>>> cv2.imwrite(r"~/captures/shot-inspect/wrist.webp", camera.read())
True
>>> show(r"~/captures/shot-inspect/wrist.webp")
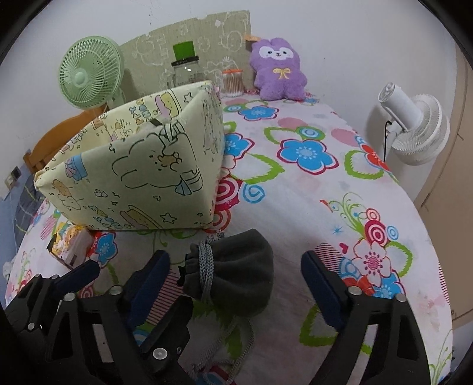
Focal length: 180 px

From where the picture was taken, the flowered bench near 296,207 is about 16.3 centimetres away.
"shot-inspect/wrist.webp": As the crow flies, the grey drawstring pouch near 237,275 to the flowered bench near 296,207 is 9.4 centimetres.
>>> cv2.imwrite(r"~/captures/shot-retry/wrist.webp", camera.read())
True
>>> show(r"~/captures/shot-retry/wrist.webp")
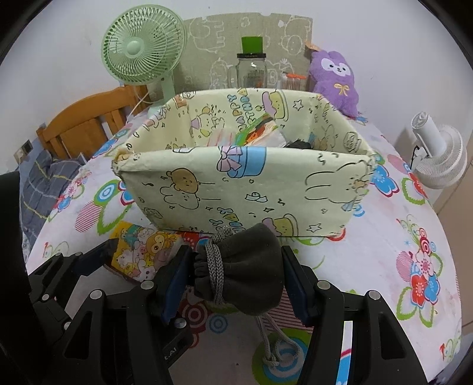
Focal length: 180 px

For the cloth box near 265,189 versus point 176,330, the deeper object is the cloth box near 265,189.
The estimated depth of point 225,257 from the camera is 10.0 centimetres.
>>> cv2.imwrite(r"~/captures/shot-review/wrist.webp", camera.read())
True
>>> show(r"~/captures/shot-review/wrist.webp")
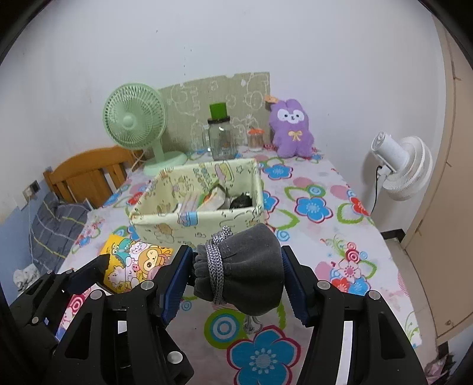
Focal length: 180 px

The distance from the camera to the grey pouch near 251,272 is 9.4 centimetres.
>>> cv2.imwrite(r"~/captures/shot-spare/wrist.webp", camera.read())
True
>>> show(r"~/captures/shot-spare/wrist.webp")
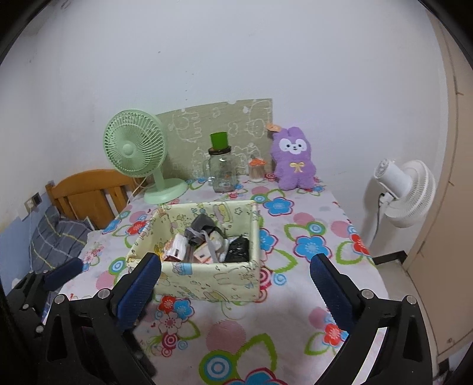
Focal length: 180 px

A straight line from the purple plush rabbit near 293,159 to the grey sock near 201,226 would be 37.3 centimetres long.
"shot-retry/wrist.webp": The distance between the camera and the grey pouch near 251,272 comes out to 9.4 centimetres.
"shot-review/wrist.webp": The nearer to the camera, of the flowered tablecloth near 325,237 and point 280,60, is the flowered tablecloth near 325,237.
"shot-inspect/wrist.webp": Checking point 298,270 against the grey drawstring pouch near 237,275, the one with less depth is the grey drawstring pouch near 237,275.
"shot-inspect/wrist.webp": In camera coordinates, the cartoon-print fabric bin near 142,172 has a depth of 10.6 centimetres.
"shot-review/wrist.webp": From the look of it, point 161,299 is 6.7 centimetres from the camera.
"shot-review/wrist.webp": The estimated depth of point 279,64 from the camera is 49.3 centimetres.
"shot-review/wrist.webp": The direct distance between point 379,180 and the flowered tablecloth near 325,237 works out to 52.8 centimetres.
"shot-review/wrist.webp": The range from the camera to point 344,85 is 50.0 centimetres.
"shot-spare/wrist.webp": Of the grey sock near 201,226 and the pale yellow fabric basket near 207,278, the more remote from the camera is the grey sock.
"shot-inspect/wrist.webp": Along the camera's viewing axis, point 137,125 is 22.0 centimetres out.
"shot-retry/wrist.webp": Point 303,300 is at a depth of 6.8 centimetres.
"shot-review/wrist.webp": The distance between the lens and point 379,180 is 56.2 centimetres.
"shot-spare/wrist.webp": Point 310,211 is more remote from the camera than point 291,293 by 18.9 centimetres.
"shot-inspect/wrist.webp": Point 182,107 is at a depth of 20.7 centimetres.
